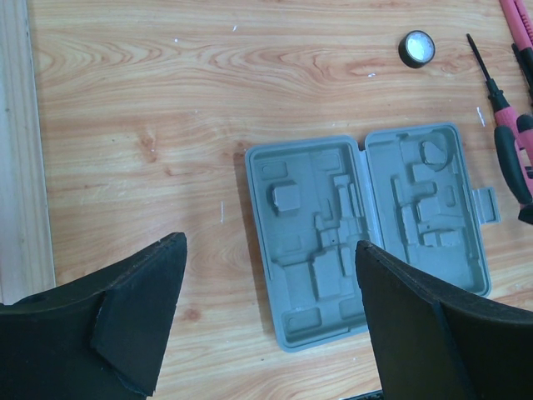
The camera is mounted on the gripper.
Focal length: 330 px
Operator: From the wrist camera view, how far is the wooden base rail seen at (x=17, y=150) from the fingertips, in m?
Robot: 0.237 m
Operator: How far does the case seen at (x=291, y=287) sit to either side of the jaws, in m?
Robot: right 0.020 m
